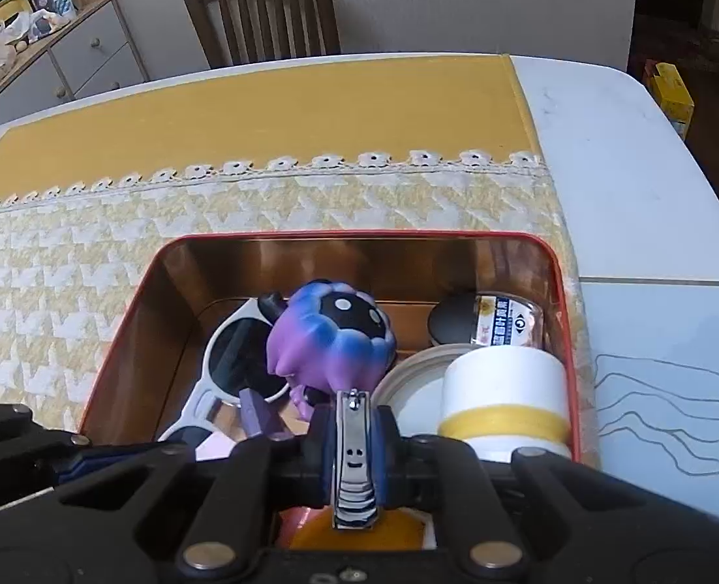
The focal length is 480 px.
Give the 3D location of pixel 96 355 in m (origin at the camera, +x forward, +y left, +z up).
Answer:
(0.267, 0.162, -0.039)

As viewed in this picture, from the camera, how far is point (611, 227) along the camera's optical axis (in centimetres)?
27.1

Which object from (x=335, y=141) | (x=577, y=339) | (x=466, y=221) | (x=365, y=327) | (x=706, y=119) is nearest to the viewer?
(x=365, y=327)

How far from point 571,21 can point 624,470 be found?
1122 mm

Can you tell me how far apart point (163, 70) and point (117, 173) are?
0.99 meters

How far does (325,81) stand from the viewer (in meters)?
0.42

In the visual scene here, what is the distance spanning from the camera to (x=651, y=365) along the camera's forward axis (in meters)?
0.21

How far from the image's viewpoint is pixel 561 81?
37.8 centimetres

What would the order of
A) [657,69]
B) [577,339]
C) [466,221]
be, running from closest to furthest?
1. [577,339]
2. [466,221]
3. [657,69]

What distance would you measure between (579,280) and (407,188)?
0.12 m

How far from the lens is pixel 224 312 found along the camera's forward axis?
0.837 ft

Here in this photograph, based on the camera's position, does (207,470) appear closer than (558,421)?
Yes

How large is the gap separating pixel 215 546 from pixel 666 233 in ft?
1.00

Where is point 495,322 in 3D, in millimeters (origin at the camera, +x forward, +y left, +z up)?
(212, -61, -13)

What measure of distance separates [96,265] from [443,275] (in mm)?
250

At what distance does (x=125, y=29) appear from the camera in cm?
104.5

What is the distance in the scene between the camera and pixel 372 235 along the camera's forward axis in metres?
0.21

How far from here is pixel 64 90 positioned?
86.4cm

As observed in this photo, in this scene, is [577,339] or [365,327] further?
[577,339]

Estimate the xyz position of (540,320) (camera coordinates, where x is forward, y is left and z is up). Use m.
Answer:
(0.208, -0.081, -0.013)

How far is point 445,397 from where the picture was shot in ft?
0.50

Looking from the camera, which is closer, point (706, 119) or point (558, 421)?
point (558, 421)

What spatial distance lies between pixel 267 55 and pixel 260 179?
0.88 meters
